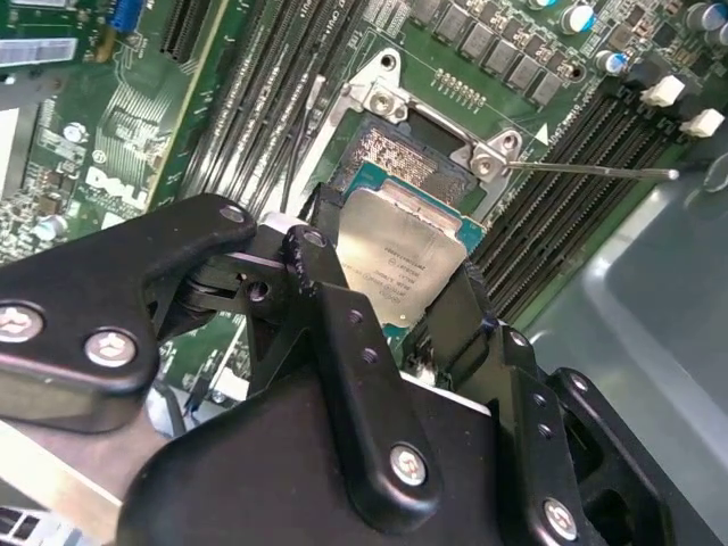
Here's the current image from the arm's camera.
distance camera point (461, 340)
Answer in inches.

5.3 inches

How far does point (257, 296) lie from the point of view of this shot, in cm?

10.9 centimetres

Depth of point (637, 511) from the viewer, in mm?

88 millimetres

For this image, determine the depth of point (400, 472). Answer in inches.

2.4 inches

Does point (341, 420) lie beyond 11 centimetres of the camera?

nope

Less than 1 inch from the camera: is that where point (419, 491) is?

nope

